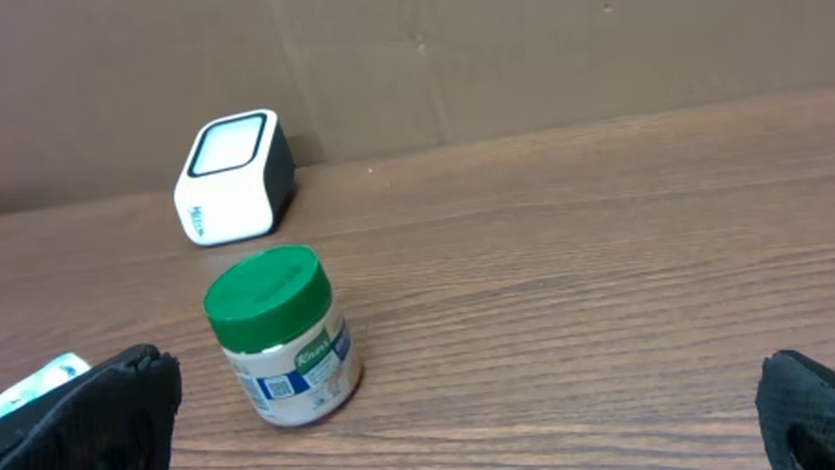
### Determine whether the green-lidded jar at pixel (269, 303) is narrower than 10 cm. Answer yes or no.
Yes.

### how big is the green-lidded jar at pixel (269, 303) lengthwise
About 10.1 cm.

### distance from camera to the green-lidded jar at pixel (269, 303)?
About 30.5 cm.

